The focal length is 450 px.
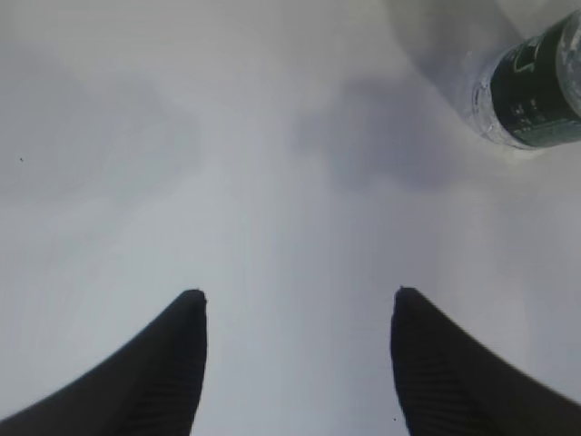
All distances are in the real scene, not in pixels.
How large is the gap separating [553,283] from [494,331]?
0.047 m

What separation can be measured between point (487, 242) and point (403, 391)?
188mm

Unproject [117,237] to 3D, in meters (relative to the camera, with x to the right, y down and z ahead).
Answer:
(-0.098, 0.019, 0.253)

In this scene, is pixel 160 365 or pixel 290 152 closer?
pixel 160 365

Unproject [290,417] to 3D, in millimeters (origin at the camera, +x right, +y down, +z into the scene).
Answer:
(0, 126, 264)

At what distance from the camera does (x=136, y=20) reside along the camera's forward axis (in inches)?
9.86

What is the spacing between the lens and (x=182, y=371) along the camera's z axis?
0.318 feet

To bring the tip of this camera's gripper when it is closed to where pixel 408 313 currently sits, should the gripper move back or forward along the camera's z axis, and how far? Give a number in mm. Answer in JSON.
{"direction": "back", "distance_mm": 18}

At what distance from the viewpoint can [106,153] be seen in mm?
251

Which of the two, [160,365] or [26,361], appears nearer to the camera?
[160,365]

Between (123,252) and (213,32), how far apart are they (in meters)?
0.134

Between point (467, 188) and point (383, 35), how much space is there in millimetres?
103

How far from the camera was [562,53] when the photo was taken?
0.617 ft

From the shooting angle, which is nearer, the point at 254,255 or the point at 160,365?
the point at 160,365

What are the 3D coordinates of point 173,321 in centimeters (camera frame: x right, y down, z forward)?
(-2.6, 2.6, 9.8)

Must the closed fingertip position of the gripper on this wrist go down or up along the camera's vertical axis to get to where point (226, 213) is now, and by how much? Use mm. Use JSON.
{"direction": "up", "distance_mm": 25}

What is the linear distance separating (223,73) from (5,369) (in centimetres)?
20.5

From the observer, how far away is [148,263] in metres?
0.255

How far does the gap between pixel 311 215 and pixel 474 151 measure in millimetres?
105

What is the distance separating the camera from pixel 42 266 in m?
0.250

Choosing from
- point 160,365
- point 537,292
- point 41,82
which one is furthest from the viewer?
point 537,292

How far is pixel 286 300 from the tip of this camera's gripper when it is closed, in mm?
144

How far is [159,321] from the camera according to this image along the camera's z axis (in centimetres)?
9.9

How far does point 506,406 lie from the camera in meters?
0.068

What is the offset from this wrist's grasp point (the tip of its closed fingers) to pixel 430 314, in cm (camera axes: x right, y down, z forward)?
(2.9, -0.7, -2.0)

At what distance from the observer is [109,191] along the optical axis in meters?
0.252

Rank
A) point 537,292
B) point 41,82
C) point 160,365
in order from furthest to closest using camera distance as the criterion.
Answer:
point 537,292
point 41,82
point 160,365
